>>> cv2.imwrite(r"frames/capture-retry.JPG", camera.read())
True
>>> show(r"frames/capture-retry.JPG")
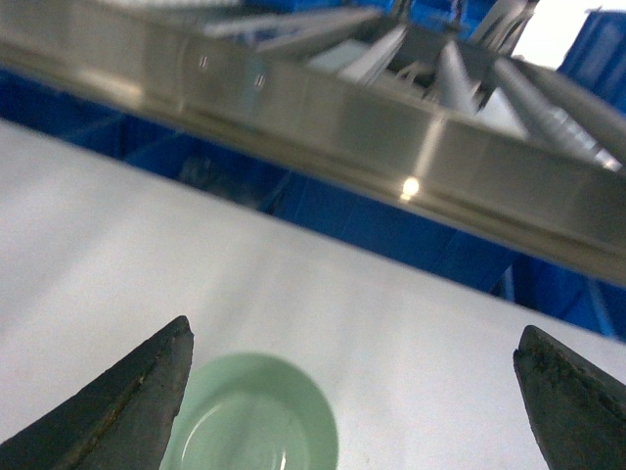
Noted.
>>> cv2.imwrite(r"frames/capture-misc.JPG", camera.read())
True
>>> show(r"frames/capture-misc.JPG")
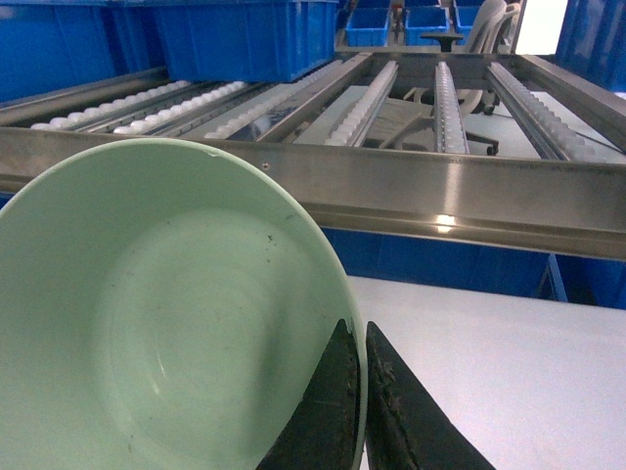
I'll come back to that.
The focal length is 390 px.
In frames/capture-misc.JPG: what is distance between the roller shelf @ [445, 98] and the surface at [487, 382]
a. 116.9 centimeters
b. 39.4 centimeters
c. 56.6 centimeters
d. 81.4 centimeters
c. 56.6 centimeters
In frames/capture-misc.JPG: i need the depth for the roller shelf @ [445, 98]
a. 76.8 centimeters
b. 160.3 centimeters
a. 76.8 centimeters
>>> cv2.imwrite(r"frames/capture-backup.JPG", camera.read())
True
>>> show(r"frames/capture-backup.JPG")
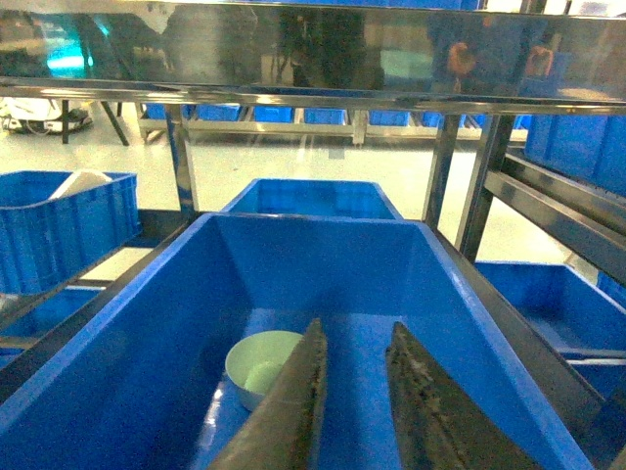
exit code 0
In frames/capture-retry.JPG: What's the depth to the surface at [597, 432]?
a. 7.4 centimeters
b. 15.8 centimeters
a. 7.4 centimeters
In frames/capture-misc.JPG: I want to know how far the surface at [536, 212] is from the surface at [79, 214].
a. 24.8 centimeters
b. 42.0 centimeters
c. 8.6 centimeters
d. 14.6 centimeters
b. 42.0 centimeters
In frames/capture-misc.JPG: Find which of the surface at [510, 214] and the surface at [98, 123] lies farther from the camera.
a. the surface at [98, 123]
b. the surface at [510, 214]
a. the surface at [98, 123]
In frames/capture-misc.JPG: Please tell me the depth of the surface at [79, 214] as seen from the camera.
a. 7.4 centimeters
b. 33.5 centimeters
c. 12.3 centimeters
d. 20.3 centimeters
c. 12.3 centimeters
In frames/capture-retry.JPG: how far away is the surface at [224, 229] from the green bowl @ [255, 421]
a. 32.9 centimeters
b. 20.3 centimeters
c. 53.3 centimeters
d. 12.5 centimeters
b. 20.3 centimeters
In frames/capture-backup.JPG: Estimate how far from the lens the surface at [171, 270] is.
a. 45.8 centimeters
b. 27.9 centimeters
a. 45.8 centimeters
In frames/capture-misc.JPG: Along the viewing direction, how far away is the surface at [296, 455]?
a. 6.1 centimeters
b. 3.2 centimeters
a. 6.1 centimeters
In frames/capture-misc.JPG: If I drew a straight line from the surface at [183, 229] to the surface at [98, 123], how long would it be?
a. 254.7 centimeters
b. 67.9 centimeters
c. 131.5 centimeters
b. 67.9 centimeters
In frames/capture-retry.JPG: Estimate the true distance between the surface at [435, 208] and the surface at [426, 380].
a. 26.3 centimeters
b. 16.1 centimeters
b. 16.1 centimeters
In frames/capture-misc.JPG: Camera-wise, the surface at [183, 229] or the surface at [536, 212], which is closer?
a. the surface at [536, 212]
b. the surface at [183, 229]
b. the surface at [183, 229]
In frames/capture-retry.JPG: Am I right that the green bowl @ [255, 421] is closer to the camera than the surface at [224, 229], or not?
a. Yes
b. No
a. Yes
